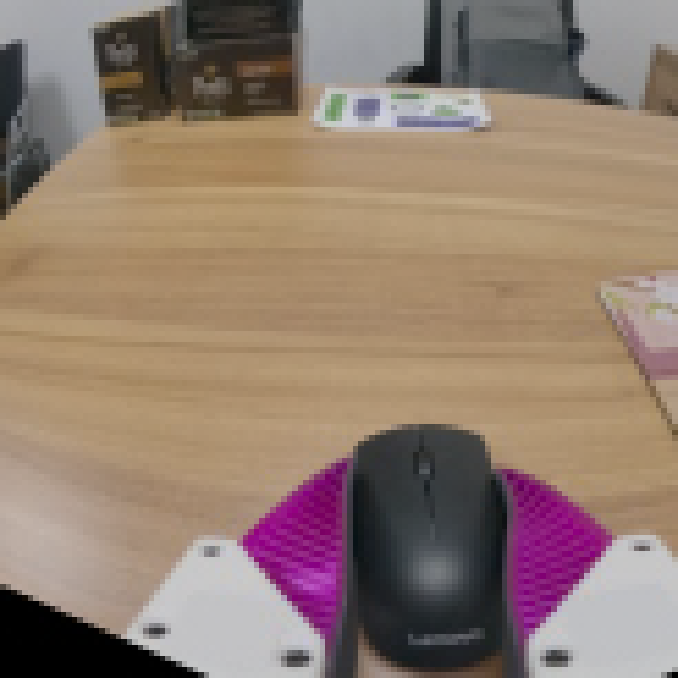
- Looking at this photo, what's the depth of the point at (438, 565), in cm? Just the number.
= 11.4
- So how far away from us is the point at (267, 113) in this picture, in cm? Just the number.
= 51.8
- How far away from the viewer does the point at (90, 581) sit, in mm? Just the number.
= 183
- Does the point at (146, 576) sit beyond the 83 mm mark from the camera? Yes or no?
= yes
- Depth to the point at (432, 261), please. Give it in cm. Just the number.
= 32.2
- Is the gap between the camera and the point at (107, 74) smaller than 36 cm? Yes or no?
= no
